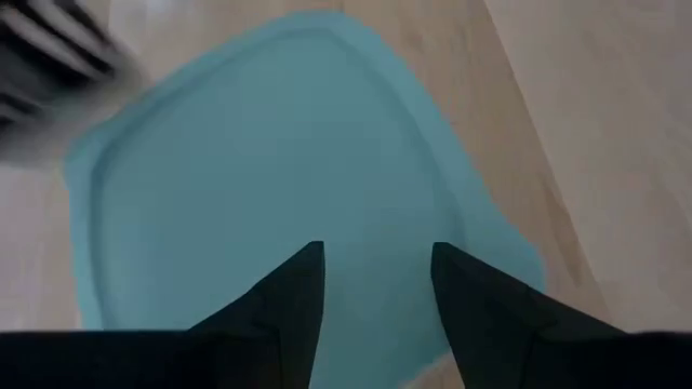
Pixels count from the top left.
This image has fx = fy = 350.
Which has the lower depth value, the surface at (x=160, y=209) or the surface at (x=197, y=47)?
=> the surface at (x=160, y=209)
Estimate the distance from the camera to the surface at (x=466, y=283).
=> 81 mm
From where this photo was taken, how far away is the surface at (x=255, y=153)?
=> 209 mm
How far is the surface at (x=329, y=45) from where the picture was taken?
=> 220 mm
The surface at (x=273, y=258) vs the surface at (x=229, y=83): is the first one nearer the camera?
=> yes
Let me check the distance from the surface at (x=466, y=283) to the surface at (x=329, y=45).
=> 185 mm
